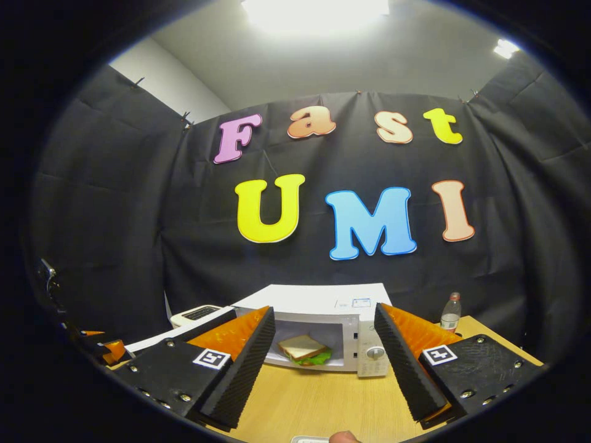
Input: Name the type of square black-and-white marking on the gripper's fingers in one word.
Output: Fiducial
Input: How far is the spot at pixel 277,165 from where the picture was taken? Use centimeters.
Output: Approx. 87.2cm
Input: What's the distance between the spot at pixel 375,218 and the spot at pixel 194,344? Use centimeters.
Output: Approx. 75.4cm
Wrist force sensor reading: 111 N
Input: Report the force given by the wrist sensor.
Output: 111 N
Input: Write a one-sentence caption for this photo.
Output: A gripper reaches toward a white microwave with a sandwich in it, in front of a black curtain decorated with colorful letters.
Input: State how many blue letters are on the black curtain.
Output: There is one blue letter on the curtain.
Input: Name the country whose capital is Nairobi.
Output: Kenya
Input: How far from the camera would you say the sandwich at 302,349 is? Use centimeters.
Output: Approx. 45.3cm
Input: For the log: distance between the spot at pixel 388,280 and the sandwich at 302,349? Use centimeters.
Output: Approx. 44.1cm
